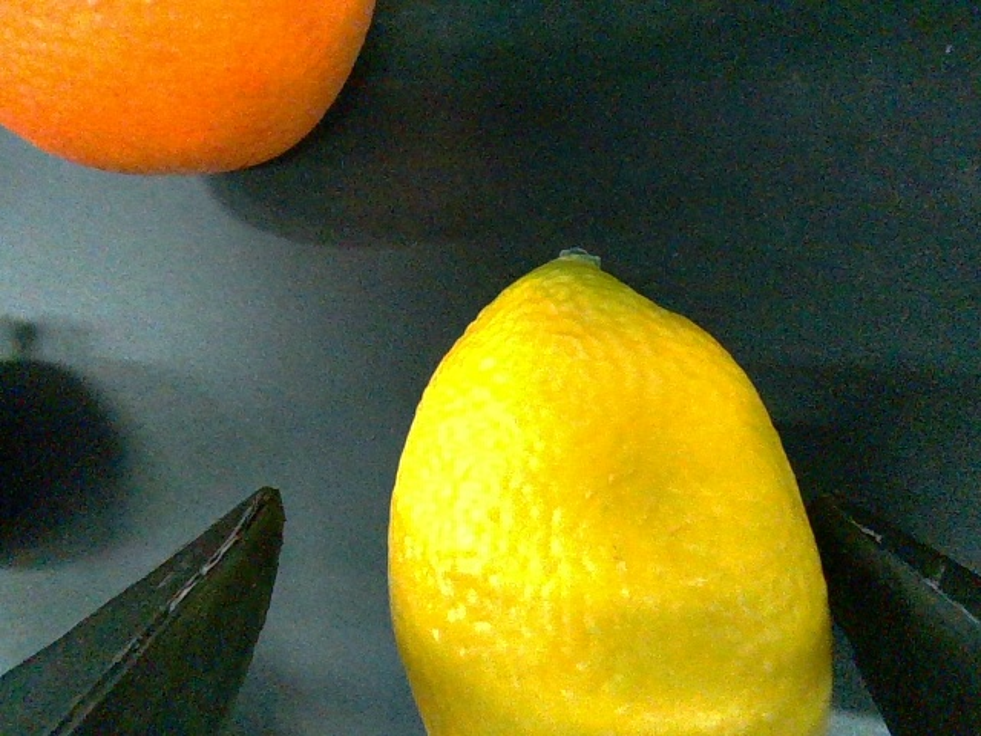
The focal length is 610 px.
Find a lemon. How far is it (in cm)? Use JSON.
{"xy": [606, 508], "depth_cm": 6.9}
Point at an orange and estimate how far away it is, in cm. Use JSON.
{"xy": [170, 78], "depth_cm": 9.3}
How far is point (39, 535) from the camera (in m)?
0.158
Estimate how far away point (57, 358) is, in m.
0.162
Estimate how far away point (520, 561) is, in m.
0.069
